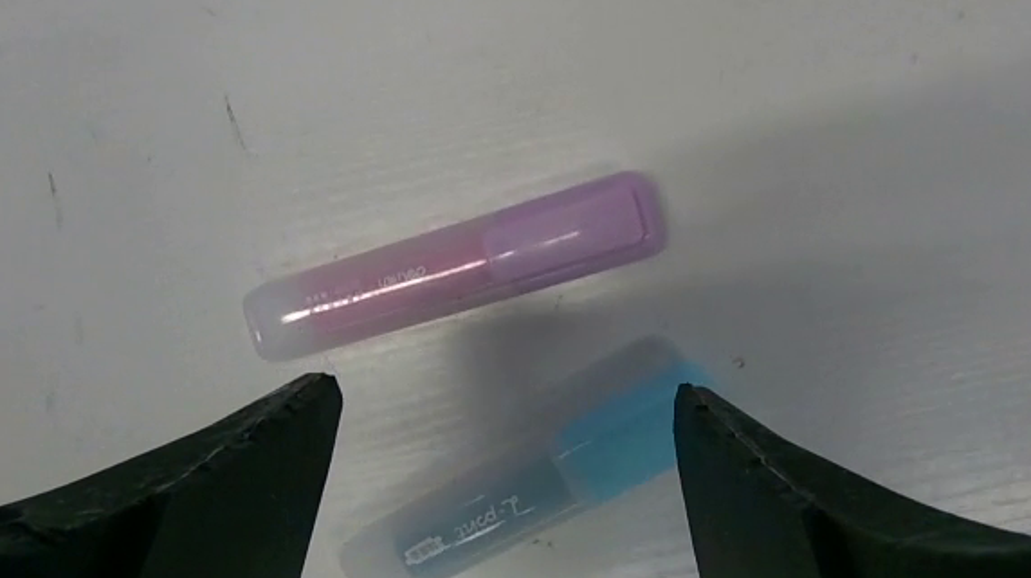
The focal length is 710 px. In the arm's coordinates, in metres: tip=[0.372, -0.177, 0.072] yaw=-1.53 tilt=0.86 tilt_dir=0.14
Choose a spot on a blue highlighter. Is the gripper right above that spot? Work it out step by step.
Blue highlighter: at (611, 411)
Where the gripper would land: (531, 370)
Error right in the picture ≈ 0.024 m
Error up in the picture ≈ -0.011 m
Picture right, in the arm's axes = (cos(yaw), sin(yaw)) = (cos(-1.53), sin(-1.53)) = (0.041, -0.999)
Picture up, in the arm's axes = (-sin(yaw), cos(yaw)) = (0.999, 0.041)
Move = error right * picture right + error up * picture up = 0.024 * (0.041, -0.999) + (-0.011) * (0.999, 0.041) = (-0.010, -0.024) m
Target = tip + move = (0.372, -0.177) + (-0.010, -0.024) = (0.362, -0.201) m
Length of the move = sqrt((-0.010)^2 + (-0.024)^2) = 0.026 m
Lined up (within 0.02 m)? 0.026 >= 0.02, so no
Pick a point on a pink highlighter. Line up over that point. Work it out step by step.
Pink highlighter: at (595, 225)
Where the gripper would land: (531, 370)
Error right in the picture ≈ 0.019 m
Error up in the picture ≈ 0.040 m
Picture right, in the arm's axes = (cos(yaw), sin(yaw)) = (cos(-1.53), sin(-1.53)) = (0.041, -0.999)
Picture up, in the arm's axes = (-sin(yaw), cos(yaw)) = (0.999, 0.041)
Move = error right * picture right + error up * picture up = 0.019 * (0.041, -0.999) + 0.040 * (0.999, 0.041) = (0.041, -0.017) m
Target = tip + move = (0.372, -0.177) + (0.041, -0.017) = (0.413, -0.194) m
Length of the move = sqrt(0.041^2 + (-0.017)^2) = 0.044 m
Lined up before moving (within 0.02 m)? 0.044 >= 0.02, so no
